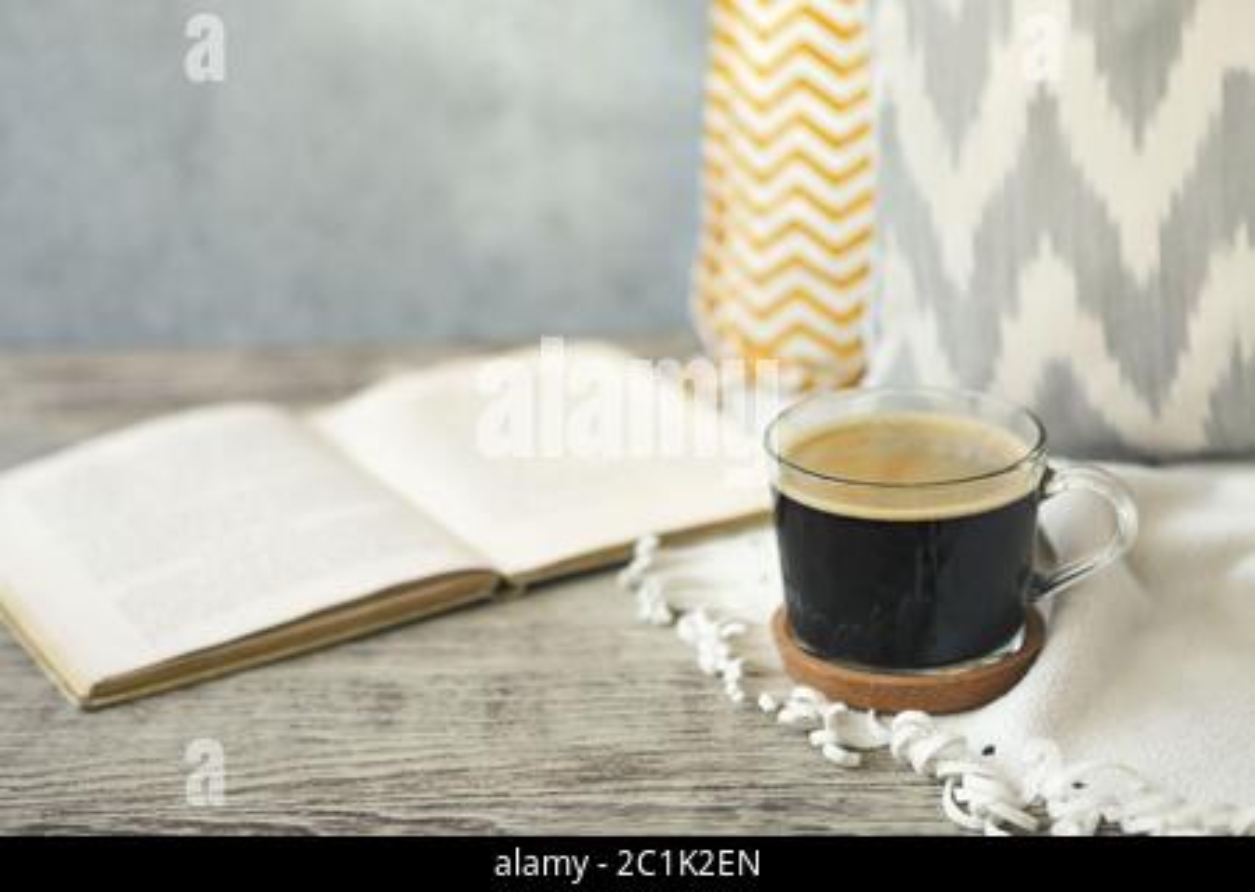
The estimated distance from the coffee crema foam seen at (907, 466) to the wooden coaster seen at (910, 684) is 6.7 cm.
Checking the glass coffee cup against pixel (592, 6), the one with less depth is the glass coffee cup.
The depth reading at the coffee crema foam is 83.4 cm.
